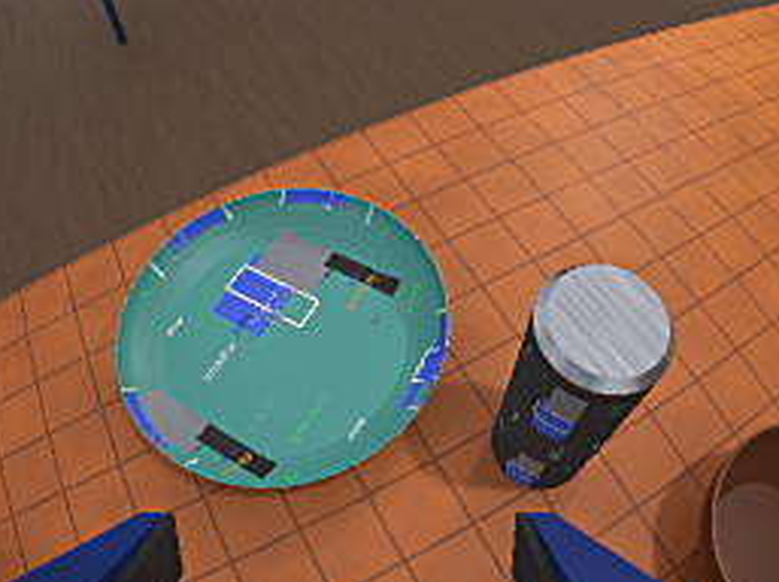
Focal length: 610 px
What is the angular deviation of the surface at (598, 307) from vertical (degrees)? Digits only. 90
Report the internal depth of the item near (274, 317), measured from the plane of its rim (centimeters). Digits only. 2
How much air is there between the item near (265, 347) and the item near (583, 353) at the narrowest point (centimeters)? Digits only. 4
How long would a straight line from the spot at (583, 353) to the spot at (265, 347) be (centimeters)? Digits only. 21
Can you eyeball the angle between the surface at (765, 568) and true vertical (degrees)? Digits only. 90
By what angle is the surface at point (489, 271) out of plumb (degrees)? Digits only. 90
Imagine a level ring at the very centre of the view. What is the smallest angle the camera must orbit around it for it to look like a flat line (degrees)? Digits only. 57
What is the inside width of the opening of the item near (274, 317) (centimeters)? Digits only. 19
